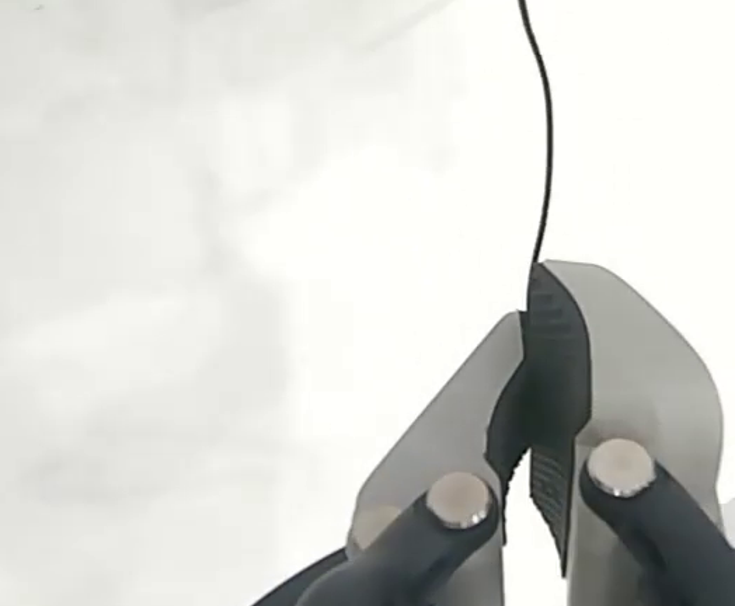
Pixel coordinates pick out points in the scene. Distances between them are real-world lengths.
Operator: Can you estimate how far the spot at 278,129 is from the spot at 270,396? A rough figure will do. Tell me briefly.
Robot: Roughly 10 cm.
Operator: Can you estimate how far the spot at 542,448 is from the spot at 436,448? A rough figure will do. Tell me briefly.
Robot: Roughly 2 cm.
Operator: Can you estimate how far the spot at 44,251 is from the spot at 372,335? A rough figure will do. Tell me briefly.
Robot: Roughly 10 cm.
